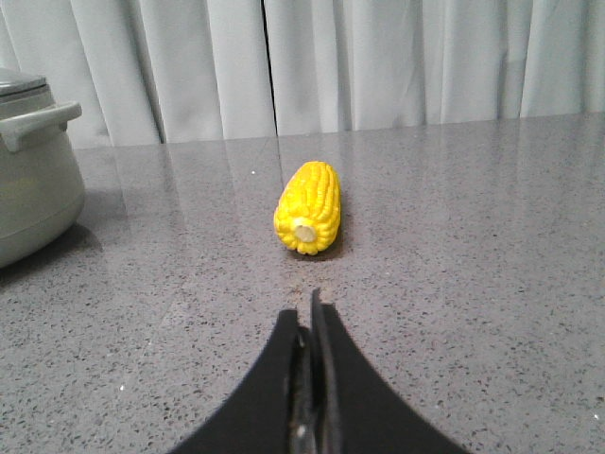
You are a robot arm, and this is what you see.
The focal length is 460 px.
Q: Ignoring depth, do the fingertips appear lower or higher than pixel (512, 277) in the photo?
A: lower
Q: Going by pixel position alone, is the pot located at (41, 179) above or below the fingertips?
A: above
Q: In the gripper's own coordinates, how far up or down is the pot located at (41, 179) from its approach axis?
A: 0.035 m down
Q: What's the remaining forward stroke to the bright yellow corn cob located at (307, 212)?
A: 0.227 m
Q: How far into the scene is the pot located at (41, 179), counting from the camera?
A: 0.380 m
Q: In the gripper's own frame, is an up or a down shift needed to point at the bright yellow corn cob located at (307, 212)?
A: down
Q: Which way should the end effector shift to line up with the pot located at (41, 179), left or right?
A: left
